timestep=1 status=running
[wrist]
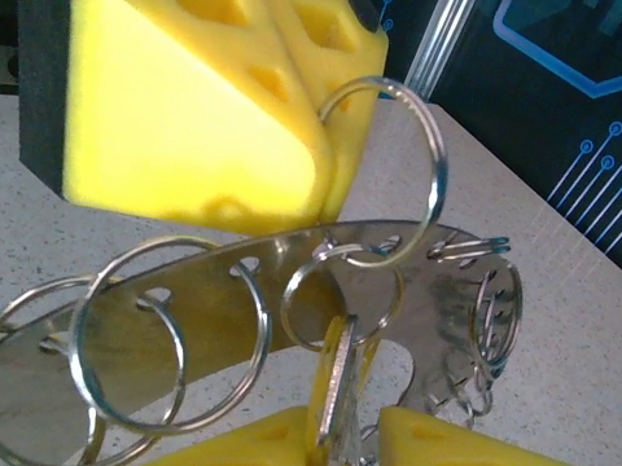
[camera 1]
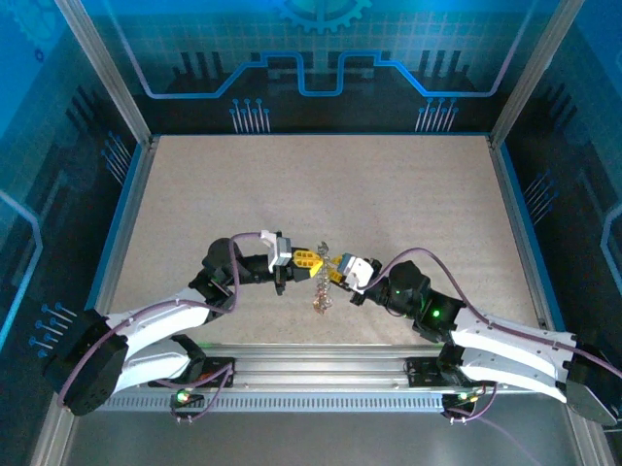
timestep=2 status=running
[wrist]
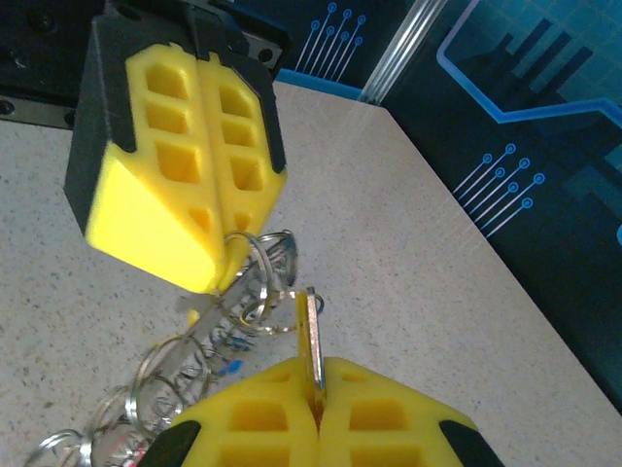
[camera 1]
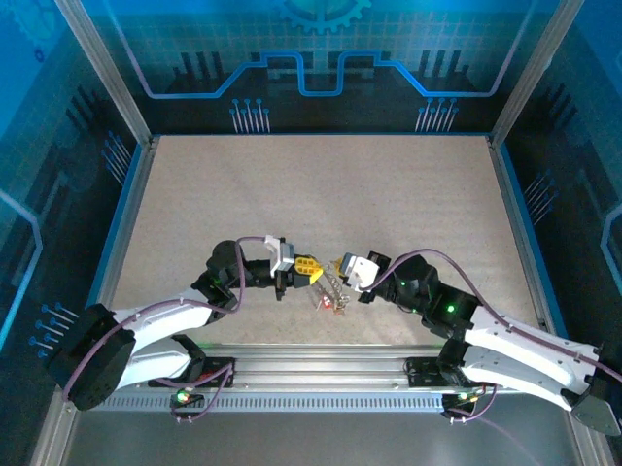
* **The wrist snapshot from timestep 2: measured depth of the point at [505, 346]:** 49.8 centimetres.
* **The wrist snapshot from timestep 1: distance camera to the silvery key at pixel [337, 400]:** 7.1 centimetres.
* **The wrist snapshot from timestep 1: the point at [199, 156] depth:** 6.7 centimetres.
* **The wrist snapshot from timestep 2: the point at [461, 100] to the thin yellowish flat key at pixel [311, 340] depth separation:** 65.9 centimetres.
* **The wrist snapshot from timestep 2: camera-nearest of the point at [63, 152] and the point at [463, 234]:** The point at [63, 152].
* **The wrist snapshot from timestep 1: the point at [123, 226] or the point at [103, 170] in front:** The point at [103, 170].
